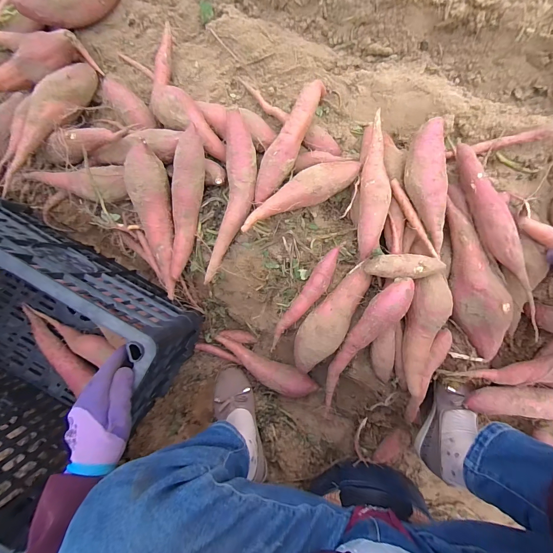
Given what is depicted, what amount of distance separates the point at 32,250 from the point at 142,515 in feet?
1.460

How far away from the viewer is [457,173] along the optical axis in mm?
513

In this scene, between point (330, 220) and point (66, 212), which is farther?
point (66, 212)

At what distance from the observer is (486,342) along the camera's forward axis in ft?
1.606

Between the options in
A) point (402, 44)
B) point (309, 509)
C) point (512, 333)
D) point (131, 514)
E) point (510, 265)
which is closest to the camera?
point (131, 514)

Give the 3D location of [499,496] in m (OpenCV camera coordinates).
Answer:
(0.293, 0.290, 0.407)

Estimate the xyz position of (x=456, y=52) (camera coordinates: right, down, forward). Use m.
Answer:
(0.334, -0.418, 0.575)

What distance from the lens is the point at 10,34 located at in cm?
59.5

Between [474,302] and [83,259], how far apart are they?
0.688 metres

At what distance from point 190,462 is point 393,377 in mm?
367

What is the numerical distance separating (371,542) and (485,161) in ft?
1.864

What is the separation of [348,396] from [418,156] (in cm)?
47.0

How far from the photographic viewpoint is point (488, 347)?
48.9 cm

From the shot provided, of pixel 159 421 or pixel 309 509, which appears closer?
pixel 309 509

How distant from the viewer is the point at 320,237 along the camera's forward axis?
53.2 centimetres

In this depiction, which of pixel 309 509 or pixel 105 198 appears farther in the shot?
pixel 105 198

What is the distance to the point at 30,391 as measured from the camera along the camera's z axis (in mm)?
651

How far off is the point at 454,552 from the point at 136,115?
30.38 inches

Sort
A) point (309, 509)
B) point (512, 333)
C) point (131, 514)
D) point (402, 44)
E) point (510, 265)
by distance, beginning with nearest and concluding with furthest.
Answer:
point (131, 514), point (309, 509), point (510, 265), point (512, 333), point (402, 44)

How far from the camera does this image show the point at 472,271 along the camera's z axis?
48.4 centimetres

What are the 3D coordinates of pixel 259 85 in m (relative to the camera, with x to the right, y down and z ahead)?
(-0.032, -0.356, 0.577)

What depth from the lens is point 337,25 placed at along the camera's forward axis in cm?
61.5

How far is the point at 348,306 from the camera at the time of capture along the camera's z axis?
0.498 meters
